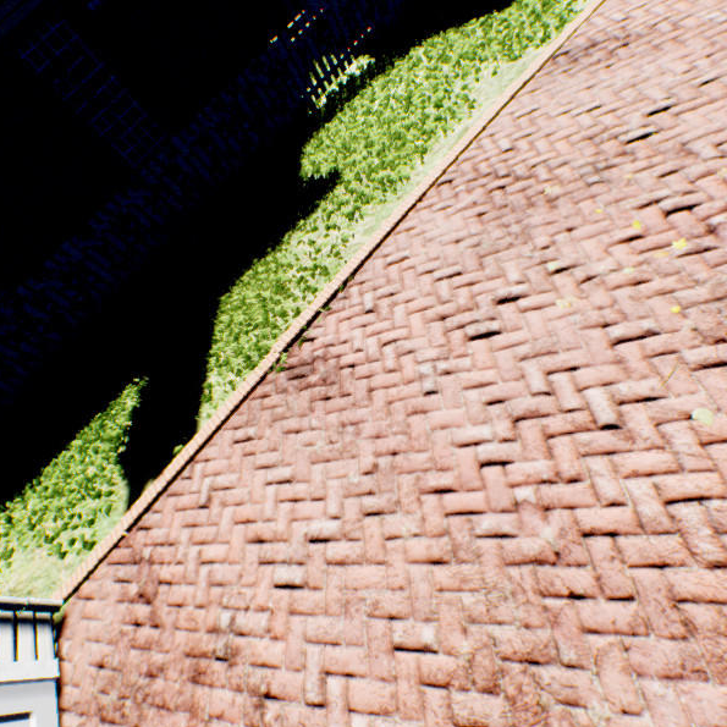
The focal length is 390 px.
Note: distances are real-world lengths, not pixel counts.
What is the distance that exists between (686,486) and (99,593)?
5.10 metres

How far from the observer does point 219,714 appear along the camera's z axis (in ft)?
9.24

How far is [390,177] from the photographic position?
547 centimetres

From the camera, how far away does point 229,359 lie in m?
4.88

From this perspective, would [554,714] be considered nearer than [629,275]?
Yes

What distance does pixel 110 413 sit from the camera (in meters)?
5.40

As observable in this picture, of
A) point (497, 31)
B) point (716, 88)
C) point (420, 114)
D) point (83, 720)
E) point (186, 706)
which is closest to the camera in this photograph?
point (186, 706)

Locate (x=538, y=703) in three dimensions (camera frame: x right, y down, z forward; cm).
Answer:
(94, 183, 214)

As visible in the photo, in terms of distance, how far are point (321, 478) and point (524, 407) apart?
180 centimetres

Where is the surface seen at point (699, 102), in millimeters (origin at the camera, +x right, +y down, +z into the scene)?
(3277, -2557, 3883)

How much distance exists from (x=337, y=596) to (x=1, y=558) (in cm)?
466

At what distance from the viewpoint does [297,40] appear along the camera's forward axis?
24.2ft

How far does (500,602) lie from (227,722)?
83.5 inches

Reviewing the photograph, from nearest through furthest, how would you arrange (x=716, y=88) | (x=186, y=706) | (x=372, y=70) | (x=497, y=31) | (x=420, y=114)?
(x=186, y=706), (x=716, y=88), (x=420, y=114), (x=497, y=31), (x=372, y=70)

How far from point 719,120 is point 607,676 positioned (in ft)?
15.2

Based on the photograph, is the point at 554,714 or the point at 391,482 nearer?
the point at 554,714

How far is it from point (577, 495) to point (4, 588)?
19.9 ft

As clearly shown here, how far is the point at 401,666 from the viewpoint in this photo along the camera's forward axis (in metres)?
2.49

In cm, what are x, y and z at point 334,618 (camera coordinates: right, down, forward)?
(-22, 184, 282)

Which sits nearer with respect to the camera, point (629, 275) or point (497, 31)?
point (629, 275)

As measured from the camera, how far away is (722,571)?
210 cm

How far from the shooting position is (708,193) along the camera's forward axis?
3291 mm

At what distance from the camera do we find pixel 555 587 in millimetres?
2370
